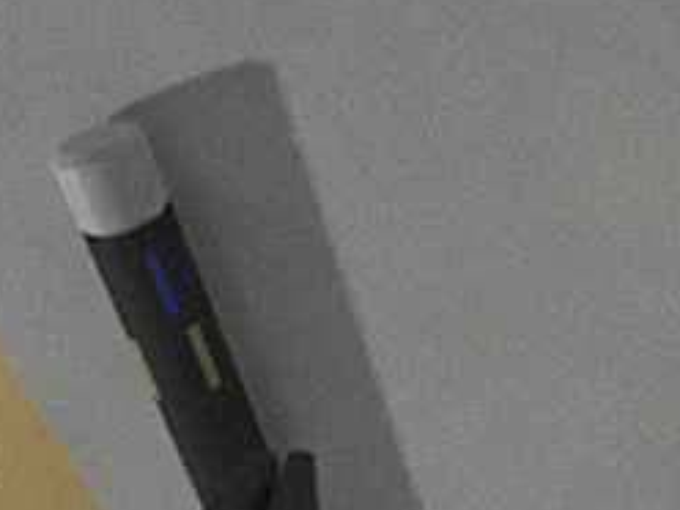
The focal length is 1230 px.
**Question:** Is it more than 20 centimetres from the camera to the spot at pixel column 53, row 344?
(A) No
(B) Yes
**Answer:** (A) No

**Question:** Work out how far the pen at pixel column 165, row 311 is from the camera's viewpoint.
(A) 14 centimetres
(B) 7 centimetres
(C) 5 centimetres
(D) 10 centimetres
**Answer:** (A) 14 centimetres

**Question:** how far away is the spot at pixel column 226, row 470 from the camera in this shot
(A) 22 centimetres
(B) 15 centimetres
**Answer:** (B) 15 centimetres

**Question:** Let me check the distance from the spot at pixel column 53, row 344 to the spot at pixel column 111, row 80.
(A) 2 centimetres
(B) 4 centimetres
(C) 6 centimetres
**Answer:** (B) 4 centimetres

